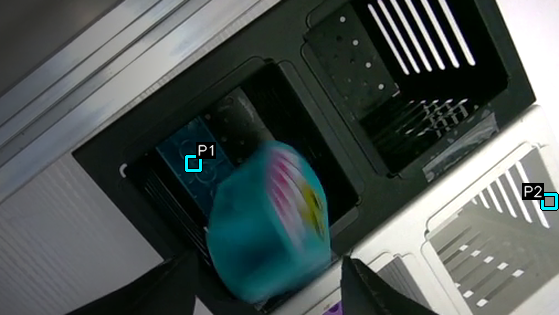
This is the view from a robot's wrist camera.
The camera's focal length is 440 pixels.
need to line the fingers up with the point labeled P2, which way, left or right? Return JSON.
{"answer": "right"}
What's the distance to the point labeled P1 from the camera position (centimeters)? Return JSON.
{"answer_cm": 25.9}
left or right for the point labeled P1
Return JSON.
{"answer": "left"}
